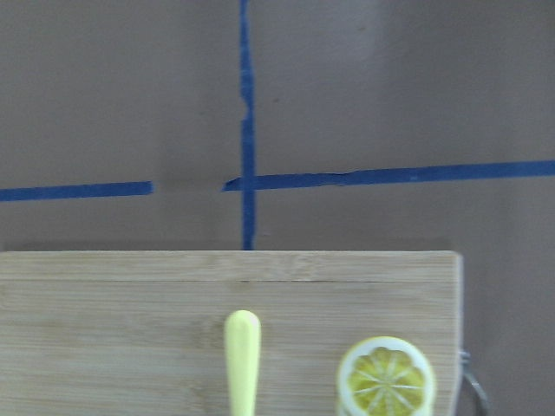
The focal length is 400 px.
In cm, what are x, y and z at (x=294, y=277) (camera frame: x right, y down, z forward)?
(1.0, 4.7, 26.5)

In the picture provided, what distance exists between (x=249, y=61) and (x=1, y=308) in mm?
258

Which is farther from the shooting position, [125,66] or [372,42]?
[125,66]

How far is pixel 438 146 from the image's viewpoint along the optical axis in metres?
0.268

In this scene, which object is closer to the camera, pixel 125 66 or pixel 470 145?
pixel 470 145

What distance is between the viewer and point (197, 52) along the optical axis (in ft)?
0.951

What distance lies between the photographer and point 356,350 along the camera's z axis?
0.250 m

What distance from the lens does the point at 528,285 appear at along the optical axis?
261mm

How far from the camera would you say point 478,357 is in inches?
10.40

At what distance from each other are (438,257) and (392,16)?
164 mm

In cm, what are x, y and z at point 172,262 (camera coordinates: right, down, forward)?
(-7.4, 3.9, 27.9)

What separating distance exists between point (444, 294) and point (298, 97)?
162mm

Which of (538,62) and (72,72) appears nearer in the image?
(538,62)

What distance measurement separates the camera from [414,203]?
0.270m

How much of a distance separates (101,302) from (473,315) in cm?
25.7

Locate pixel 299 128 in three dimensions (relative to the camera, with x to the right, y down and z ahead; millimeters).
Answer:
(15, -54, 280)

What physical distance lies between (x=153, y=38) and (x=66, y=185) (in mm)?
128

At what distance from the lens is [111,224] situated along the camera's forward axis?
299 millimetres

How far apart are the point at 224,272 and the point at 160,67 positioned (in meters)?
0.157

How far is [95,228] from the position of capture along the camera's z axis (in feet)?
0.988

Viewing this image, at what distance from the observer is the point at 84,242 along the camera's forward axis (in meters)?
0.303
